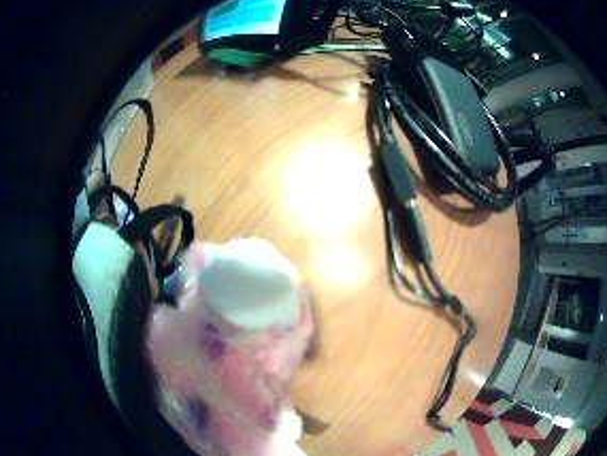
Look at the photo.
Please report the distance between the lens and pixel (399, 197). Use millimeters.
74mm
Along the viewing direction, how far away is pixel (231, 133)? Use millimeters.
85mm
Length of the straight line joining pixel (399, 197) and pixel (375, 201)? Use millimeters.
14mm
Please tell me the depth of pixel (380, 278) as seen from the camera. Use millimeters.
79mm
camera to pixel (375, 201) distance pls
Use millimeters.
84mm
